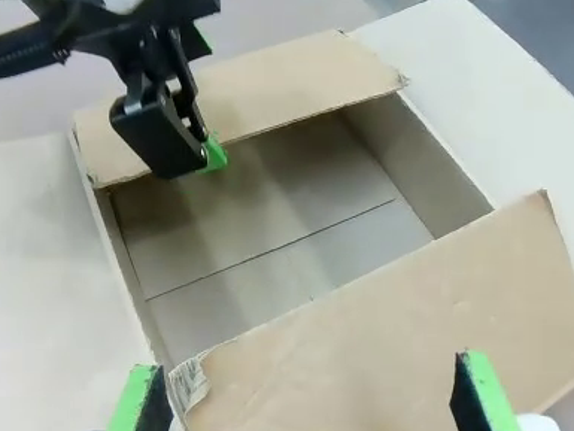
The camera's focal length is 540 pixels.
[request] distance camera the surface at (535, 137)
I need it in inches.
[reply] 15.4 inches
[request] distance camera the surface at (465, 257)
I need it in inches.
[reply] 11.3 inches
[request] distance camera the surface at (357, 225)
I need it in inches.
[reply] 18.5 inches
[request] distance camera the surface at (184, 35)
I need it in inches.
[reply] 13.8 inches
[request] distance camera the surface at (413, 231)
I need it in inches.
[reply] 18.4 inches
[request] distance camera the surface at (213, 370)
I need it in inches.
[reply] 10.0 inches
